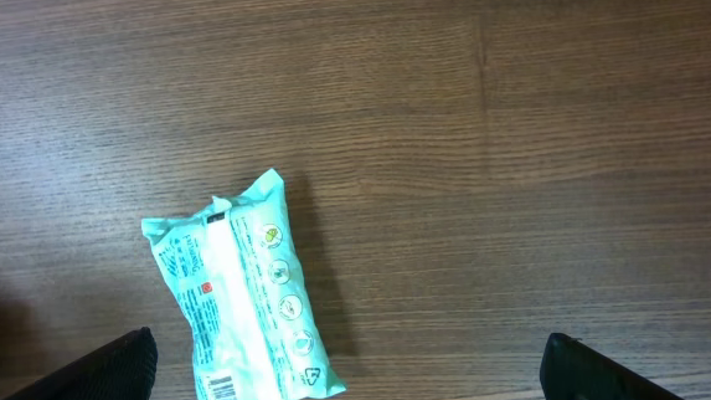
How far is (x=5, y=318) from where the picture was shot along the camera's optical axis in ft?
0.77

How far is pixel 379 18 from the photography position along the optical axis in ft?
0.78

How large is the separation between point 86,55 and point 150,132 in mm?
62

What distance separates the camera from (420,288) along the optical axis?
0.23 m

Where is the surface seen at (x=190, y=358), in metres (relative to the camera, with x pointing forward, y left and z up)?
(0.234, 0.097, -0.093)

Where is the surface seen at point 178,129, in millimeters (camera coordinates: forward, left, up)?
(237, 105, 42)

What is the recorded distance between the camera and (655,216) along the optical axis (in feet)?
0.76

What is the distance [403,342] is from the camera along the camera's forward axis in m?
0.23

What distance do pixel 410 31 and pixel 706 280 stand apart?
223 mm

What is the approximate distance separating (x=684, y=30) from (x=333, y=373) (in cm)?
27.8

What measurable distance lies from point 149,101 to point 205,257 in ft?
0.34

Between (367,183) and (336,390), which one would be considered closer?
(336,390)

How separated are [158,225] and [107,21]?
0.433 ft

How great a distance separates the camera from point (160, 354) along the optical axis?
233 millimetres

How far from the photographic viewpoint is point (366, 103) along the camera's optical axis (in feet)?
0.77

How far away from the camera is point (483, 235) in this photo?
9.19 inches

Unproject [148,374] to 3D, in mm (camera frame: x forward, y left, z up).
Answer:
(90, 48, -40)

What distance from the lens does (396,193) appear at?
23.4cm

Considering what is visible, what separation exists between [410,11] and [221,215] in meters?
0.16

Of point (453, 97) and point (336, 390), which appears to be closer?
point (336, 390)
